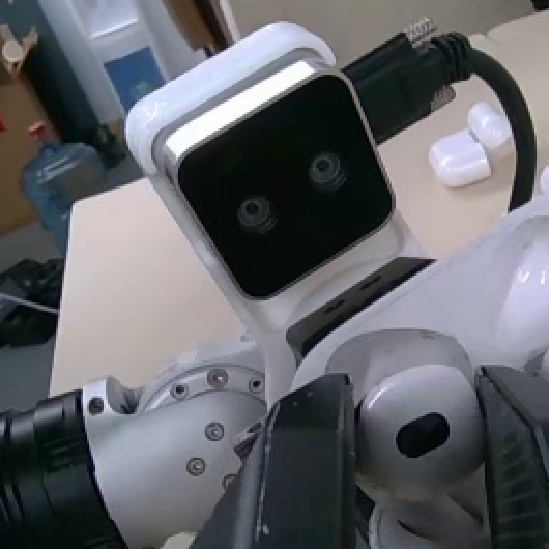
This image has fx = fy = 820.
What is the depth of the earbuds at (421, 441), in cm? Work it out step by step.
True span ≈ 1.7 cm
Endpoints: (416, 368), (425, 498)
Span in the image = √((425 - 416)² + (498 - 368)²) = 130 px
Depth = focal length · true span / span in the image = 820 · 1.7 / 130 = 10.7 cm
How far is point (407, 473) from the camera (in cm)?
10.1
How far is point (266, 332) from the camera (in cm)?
19.8
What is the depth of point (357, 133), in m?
0.181
